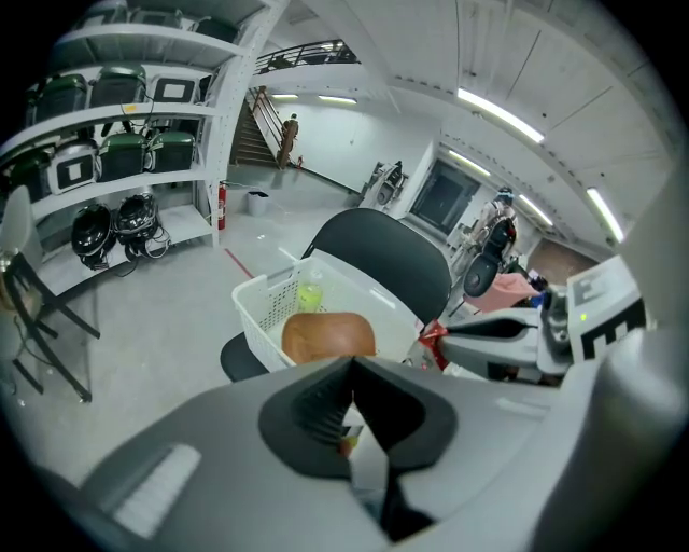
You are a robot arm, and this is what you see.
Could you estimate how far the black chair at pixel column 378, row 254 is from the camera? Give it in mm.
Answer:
Approximately 460 mm.
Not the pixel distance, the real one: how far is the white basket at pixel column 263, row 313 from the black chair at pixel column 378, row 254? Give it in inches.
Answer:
Approximately 13.6 in.
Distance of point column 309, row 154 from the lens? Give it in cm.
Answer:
Approximately 424.3 cm.
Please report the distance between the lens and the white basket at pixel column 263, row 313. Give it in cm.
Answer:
Approximately 36.5 cm.
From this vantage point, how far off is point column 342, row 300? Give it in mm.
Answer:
Approximately 451 mm.
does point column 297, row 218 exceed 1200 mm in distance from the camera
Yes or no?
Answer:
Yes.
